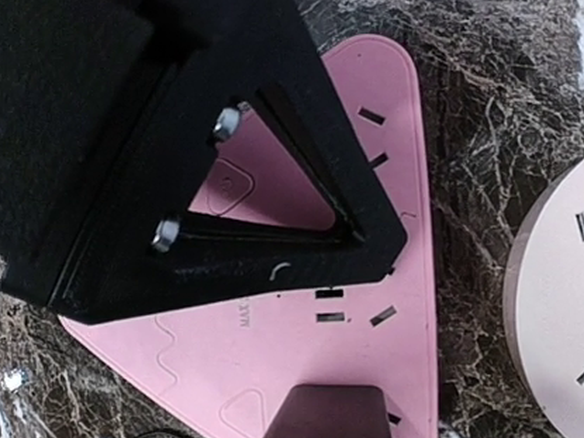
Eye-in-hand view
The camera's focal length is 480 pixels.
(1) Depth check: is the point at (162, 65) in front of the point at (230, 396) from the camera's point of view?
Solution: yes
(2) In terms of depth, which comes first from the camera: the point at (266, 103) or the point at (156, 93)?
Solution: the point at (156, 93)
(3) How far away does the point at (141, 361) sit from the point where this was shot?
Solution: 0.127 meters
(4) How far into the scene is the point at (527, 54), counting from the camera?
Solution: 0.148 meters
